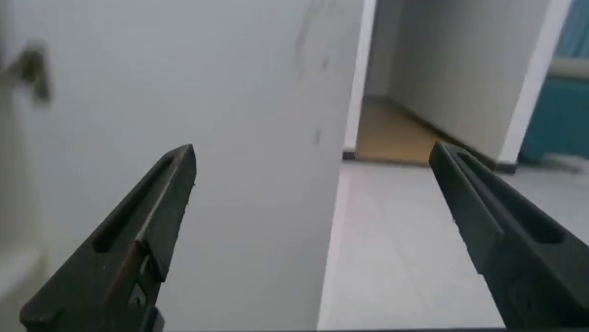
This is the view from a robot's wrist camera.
Find the depth of pixel (16, 275). Measure in cm. No need to be exact. Digits only.
42

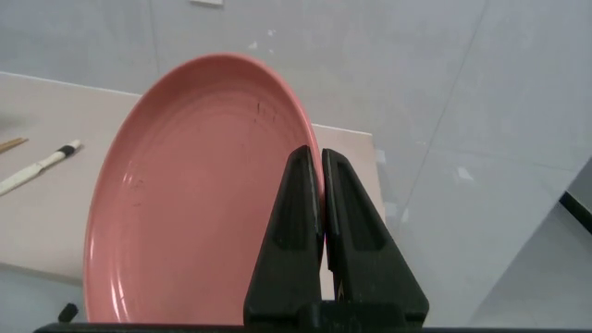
Find the depth of pixel (488, 277). Measure in cm. No need to be exact. Digits only.
105

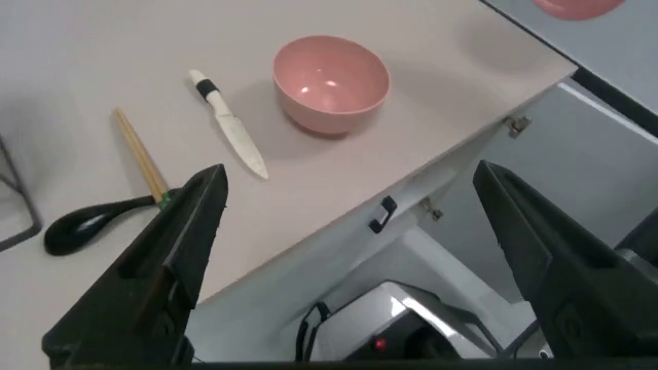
Find the depth of pixel (365, 40). Measure in cm. No need to be exact. Digits only.
62

